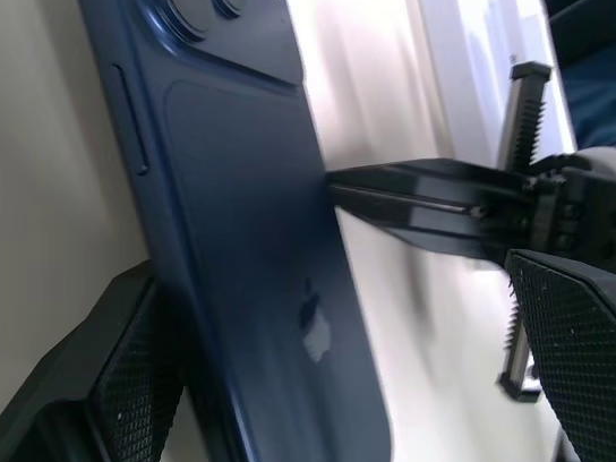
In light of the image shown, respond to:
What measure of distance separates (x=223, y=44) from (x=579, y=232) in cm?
13.0

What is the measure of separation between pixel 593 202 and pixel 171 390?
0.144m

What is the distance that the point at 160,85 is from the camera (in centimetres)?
7.6

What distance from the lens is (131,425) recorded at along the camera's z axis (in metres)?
0.065

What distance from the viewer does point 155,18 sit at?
78 millimetres

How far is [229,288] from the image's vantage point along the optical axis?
8.1 centimetres

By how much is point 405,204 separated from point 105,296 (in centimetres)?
9.2

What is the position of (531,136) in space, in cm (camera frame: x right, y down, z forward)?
(8.2, -3.5, 16.2)

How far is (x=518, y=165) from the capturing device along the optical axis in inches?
6.49

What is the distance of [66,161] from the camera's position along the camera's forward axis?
0.286ft

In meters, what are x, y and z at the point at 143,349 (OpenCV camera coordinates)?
(-0.025, 0.018, 0.069)

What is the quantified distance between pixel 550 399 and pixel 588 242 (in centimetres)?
8.9

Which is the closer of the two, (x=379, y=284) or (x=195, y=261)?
(x=195, y=261)

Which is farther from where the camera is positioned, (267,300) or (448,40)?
(448,40)

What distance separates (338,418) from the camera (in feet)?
0.367

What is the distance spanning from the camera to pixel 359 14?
7.43 inches

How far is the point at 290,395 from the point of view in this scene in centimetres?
9.3

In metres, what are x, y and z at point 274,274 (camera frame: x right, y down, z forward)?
(-0.007, 0.010, 0.098)

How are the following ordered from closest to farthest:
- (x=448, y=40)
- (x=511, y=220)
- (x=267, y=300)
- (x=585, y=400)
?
(x=585, y=400)
(x=267, y=300)
(x=511, y=220)
(x=448, y=40)

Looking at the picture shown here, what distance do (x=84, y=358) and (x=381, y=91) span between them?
0.545 ft

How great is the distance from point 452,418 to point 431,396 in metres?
0.024

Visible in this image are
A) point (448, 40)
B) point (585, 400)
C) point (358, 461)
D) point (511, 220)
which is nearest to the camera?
point (585, 400)

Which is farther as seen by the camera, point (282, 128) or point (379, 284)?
point (379, 284)
